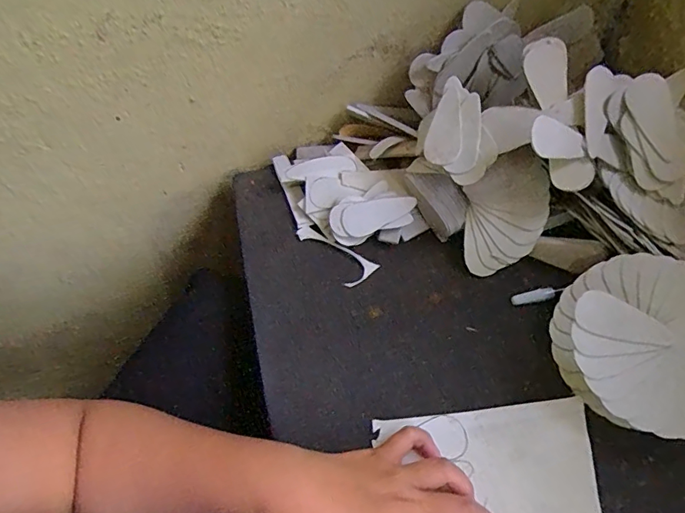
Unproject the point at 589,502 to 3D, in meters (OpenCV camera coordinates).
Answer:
(0.172, 0.171, 0.323)

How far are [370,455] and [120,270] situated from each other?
0.439 meters

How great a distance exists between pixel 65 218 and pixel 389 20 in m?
0.403

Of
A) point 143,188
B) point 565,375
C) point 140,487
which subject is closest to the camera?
point 140,487

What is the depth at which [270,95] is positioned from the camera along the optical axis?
45.9cm

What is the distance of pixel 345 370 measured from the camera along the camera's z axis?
1.275 feet

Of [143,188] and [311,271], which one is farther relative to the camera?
[143,188]

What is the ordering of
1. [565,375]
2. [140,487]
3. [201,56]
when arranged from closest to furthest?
[140,487] < [565,375] < [201,56]

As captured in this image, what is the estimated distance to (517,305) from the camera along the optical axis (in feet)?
1.348

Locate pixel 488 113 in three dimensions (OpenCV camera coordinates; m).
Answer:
(0.125, -0.122, 0.398)

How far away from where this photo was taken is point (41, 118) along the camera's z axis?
41.7 cm

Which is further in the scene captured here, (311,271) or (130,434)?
(311,271)

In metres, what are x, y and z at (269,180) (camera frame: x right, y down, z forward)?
(-0.079, -0.082, 0.501)

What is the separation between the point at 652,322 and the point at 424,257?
18.7 centimetres

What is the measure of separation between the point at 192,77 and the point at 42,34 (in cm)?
11.6

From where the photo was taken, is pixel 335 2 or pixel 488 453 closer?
pixel 488 453

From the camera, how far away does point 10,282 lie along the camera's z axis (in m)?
0.581

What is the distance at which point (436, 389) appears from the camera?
1.239 ft

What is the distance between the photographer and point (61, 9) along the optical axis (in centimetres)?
34.7

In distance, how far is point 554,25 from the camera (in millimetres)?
455

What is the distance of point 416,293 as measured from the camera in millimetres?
423

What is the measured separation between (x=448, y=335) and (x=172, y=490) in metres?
0.243

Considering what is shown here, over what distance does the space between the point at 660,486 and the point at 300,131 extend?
444 mm
